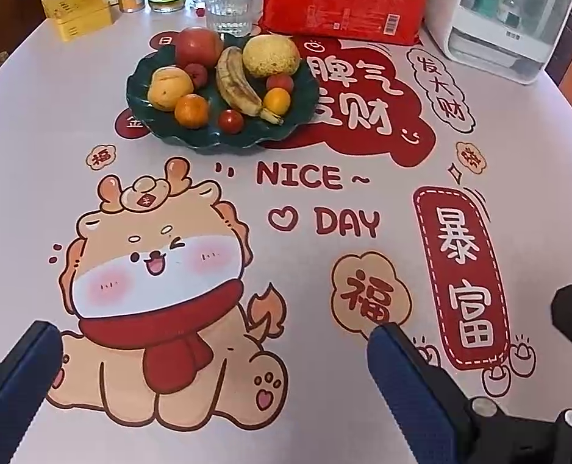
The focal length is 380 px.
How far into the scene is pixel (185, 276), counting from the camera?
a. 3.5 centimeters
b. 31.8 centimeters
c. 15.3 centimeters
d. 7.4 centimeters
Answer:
b
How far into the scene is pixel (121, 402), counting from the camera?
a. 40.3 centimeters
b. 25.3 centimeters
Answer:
b
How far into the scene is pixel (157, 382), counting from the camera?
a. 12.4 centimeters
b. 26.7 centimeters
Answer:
b
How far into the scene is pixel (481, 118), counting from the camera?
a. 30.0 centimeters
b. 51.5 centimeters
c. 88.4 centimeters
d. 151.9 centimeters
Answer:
b
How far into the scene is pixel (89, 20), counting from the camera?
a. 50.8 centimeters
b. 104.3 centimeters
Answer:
a
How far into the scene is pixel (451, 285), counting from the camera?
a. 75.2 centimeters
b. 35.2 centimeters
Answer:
b
